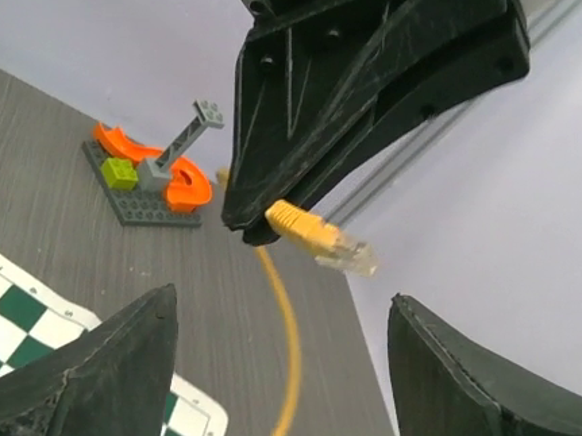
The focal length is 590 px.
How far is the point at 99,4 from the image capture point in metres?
0.76

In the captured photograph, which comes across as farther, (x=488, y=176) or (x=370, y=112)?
(x=488, y=176)

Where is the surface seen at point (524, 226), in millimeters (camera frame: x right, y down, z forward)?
(306, 11, 763)

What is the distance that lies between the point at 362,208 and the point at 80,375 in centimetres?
95.4

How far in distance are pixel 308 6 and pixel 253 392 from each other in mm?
494

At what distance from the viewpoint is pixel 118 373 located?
0.10m

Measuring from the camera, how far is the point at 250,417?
0.60 m

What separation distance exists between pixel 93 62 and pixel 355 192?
473 millimetres

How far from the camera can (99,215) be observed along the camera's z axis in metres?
0.66

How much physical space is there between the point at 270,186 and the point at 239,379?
47.0cm

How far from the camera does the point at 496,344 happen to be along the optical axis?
28.40 inches

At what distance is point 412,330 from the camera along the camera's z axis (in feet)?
0.38

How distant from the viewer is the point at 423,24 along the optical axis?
0.20 metres

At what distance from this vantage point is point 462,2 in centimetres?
19.4

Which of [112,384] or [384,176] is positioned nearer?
[112,384]

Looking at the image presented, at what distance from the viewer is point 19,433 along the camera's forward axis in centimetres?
6.2

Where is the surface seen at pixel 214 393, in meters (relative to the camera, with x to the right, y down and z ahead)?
(-0.079, 0.180, 0.593)

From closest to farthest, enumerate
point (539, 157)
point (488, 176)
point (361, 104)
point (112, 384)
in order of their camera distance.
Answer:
point (112, 384) → point (361, 104) → point (539, 157) → point (488, 176)

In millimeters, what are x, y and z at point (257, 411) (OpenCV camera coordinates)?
(-36, 207, 619)

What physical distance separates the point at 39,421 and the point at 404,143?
94.5 cm

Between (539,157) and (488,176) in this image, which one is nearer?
(539,157)

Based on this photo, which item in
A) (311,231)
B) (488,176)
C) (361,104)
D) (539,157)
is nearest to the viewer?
(311,231)

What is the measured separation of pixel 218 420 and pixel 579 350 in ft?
1.32
